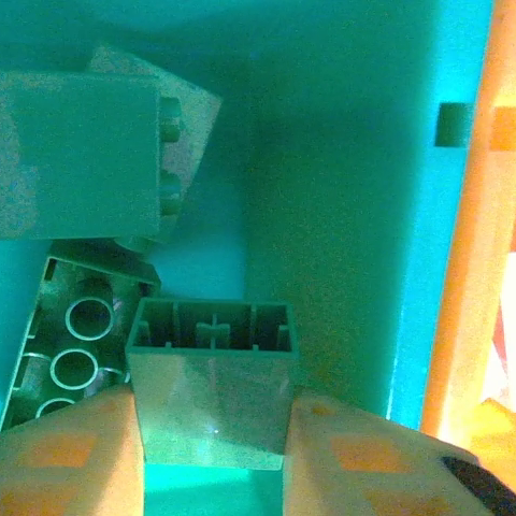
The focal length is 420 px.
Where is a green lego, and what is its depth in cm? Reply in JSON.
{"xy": [213, 376], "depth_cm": 7.7}
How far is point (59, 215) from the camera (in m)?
0.081
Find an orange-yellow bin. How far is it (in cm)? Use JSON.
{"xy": [475, 269], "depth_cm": 7.9}
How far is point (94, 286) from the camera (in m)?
0.114
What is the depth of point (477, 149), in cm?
7.4
